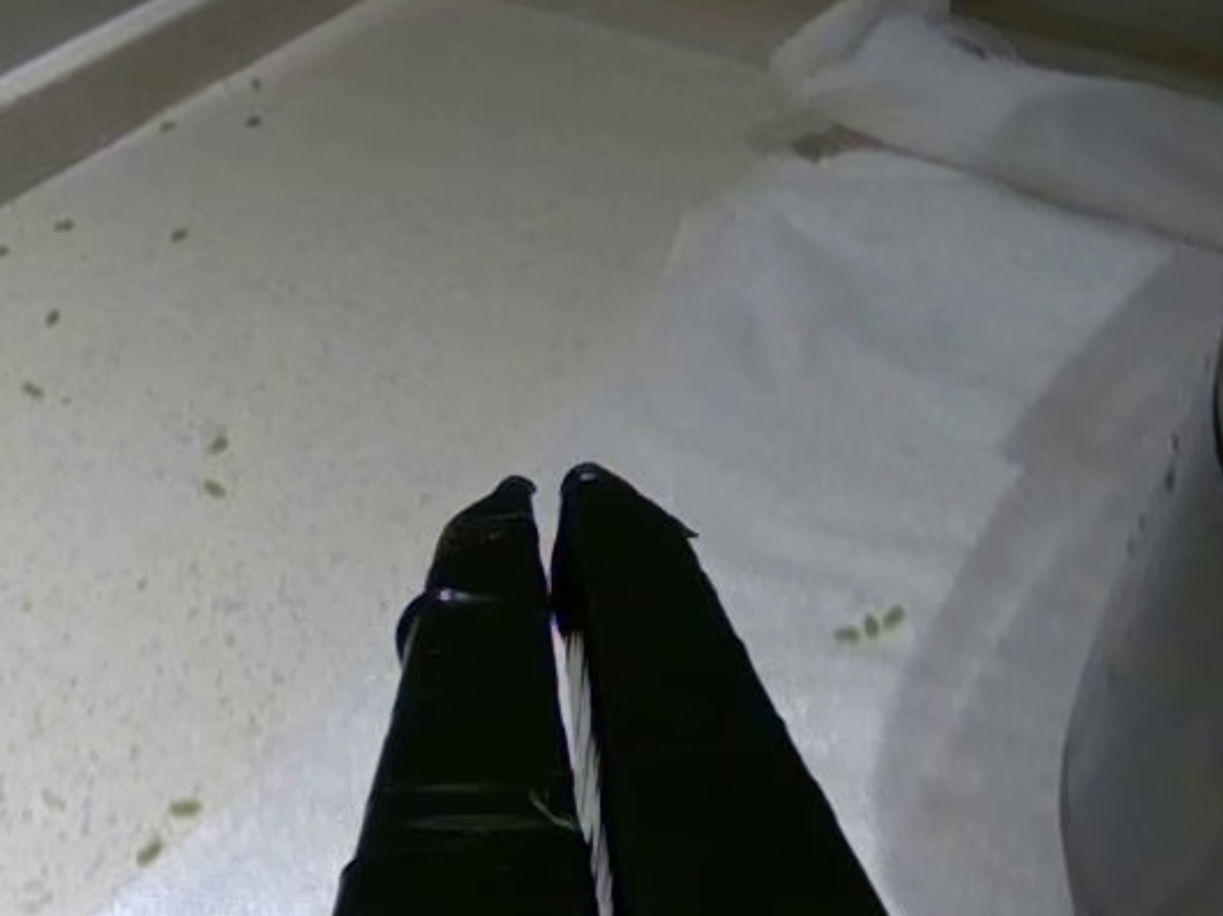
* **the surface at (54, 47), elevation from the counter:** 41 millimetres.
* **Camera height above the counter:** 314 millimetres.
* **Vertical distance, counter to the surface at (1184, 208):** 31 millimetres.
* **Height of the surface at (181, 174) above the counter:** 0 millimetres.
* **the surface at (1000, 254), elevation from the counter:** 15 millimetres.
